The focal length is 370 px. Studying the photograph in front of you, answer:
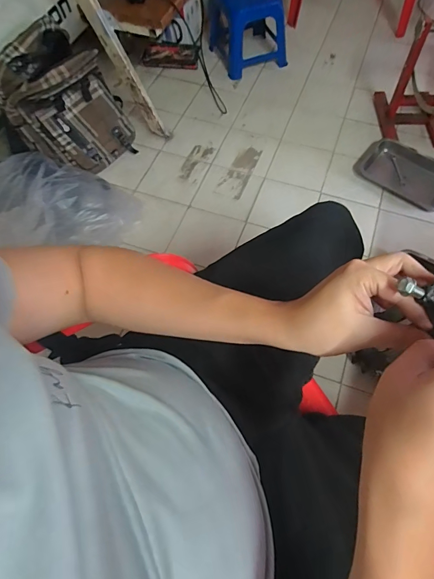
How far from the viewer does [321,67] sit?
1.438 metres

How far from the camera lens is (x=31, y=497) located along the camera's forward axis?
0.197 m

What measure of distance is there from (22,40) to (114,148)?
1.171ft

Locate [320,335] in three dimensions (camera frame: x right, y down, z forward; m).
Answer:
(0.082, 0.034, 0.284)

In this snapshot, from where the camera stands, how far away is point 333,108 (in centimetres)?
132.1

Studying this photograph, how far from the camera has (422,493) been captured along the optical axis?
0.649 ft

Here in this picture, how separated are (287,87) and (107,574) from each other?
158.0 cm

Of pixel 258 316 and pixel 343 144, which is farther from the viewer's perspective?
pixel 343 144

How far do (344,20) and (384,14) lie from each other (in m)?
0.223

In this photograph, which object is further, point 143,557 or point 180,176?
point 180,176

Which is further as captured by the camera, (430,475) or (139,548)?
(139,548)

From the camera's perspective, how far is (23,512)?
192 mm

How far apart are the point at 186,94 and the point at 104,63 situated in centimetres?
32.9

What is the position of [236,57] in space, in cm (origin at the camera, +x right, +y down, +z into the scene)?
(8.5, -92.8, 140.5)

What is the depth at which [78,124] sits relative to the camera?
1.159m

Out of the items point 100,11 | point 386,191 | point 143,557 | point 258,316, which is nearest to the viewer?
point 143,557

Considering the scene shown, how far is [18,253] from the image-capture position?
34.7 centimetres

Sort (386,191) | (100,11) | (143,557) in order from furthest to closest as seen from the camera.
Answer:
(386,191)
(100,11)
(143,557)

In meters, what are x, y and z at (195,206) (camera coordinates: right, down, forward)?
(-0.064, -0.277, 1.208)

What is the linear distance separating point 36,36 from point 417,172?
3.975 feet

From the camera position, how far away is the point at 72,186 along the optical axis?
3.467 ft

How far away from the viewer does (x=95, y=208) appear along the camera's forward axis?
107.7 centimetres

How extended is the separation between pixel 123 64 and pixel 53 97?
0.269 m
